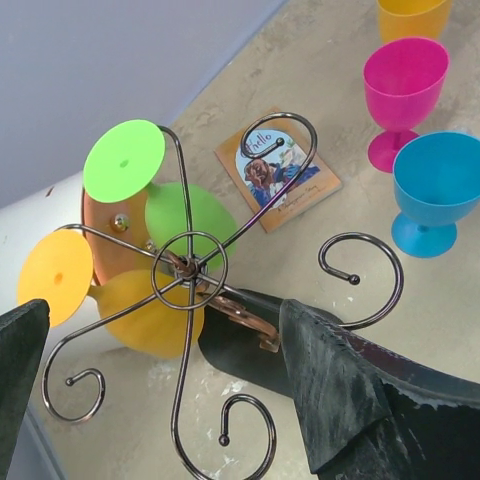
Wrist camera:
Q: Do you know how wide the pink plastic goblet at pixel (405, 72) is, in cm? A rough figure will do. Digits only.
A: 8
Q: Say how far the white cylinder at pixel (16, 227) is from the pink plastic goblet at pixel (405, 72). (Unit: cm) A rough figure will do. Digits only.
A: 51
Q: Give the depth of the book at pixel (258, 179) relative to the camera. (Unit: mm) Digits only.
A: 634
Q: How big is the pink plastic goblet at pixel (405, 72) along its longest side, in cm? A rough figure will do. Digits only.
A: 18
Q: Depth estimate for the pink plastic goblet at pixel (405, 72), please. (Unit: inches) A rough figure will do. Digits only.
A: 19
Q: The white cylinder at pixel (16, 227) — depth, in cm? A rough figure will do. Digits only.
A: 46
